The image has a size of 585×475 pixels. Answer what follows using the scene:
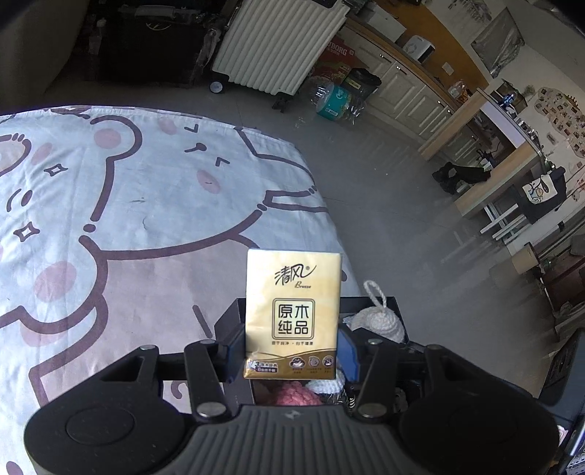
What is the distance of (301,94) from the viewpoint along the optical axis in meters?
1.103

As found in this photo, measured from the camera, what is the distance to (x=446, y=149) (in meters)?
2.000

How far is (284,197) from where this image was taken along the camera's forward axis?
0.405 metres

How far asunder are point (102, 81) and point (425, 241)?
1316mm

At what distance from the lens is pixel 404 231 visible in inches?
36.59

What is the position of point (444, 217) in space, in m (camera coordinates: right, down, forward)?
(0.828, -0.268, 1.289)

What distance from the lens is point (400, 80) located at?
1.371 meters

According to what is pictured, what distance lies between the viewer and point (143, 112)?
34.0 centimetres

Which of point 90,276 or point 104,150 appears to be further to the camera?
point 104,150

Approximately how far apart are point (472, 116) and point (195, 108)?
1.765 meters

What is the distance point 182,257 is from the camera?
0.894 ft

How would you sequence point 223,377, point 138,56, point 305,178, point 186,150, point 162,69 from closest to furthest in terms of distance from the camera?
point 223,377 → point 186,150 → point 305,178 → point 138,56 → point 162,69

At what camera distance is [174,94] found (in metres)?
0.703

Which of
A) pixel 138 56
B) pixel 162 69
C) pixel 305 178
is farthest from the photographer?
pixel 162 69

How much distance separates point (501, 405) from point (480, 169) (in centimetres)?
189.3

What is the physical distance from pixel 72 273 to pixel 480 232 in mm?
2104

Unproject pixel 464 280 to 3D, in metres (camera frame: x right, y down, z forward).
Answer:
(0.770, 0.062, 1.038)

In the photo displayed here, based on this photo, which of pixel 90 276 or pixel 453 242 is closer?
pixel 90 276

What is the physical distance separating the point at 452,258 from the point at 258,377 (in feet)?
3.949

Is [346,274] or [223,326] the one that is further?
[346,274]

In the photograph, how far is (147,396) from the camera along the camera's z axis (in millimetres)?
61

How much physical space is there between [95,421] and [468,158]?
302.6cm

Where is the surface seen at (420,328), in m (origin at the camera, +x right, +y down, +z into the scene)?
(0.366, 0.176, 0.700)
